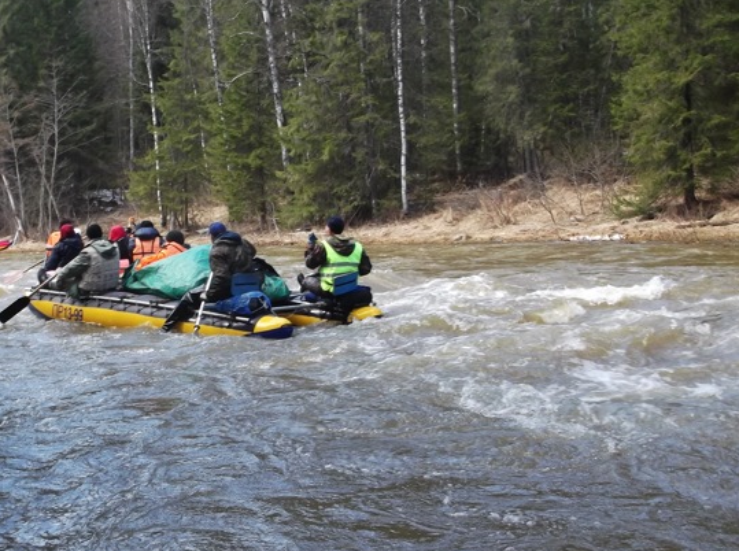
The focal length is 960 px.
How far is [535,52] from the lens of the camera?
95.1 feet

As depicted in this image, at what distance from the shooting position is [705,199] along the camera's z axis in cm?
2445

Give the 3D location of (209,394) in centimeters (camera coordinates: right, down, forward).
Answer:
(-147, 109, 881)

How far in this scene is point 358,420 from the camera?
305 inches

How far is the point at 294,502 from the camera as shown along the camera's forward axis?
5.92 metres

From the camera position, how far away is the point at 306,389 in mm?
8845

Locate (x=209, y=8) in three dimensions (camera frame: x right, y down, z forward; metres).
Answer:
(-5.23, -8.72, 30.83)

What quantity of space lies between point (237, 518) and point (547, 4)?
85.8 ft

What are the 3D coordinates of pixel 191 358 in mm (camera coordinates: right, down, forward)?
(-1959, 910, 10519)

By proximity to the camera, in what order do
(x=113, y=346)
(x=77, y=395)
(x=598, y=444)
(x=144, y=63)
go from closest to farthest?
(x=598, y=444) < (x=77, y=395) < (x=113, y=346) < (x=144, y=63)

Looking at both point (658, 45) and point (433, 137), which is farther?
point (433, 137)

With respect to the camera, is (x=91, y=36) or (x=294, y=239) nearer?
(x=294, y=239)

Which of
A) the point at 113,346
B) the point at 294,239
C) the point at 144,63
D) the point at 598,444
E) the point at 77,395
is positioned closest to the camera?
the point at 598,444

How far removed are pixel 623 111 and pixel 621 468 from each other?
19.4 meters

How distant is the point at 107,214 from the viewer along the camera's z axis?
39.0 meters

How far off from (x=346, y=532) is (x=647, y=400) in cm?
336

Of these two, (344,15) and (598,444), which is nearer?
(598,444)

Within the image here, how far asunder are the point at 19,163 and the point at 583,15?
868 inches

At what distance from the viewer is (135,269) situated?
13.7m

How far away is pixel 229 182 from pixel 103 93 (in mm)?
14998

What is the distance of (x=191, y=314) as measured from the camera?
12019 mm

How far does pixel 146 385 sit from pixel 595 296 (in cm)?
628

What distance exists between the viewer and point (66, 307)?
13.5 meters
